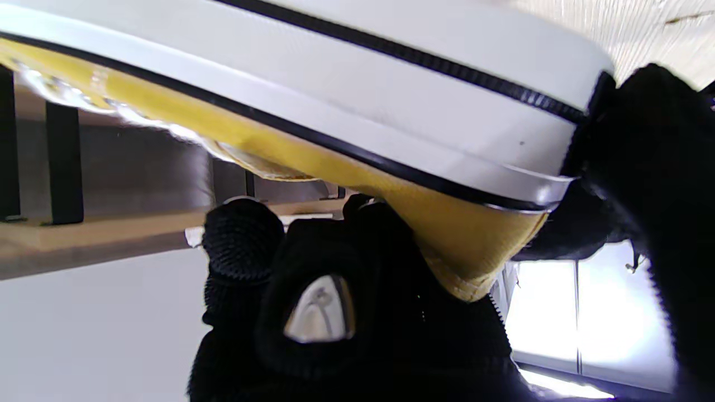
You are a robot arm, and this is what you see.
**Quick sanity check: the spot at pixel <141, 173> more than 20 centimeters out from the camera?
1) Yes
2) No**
1

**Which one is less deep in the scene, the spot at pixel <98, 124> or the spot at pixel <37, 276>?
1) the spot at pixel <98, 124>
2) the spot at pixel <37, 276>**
2

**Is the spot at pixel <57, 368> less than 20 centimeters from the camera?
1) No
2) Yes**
1

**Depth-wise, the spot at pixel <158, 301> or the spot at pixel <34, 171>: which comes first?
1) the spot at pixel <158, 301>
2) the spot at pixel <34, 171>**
2

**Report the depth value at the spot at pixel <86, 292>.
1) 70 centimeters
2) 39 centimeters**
2

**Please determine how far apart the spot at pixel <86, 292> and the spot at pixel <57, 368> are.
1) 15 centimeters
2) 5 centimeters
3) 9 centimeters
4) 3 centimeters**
3

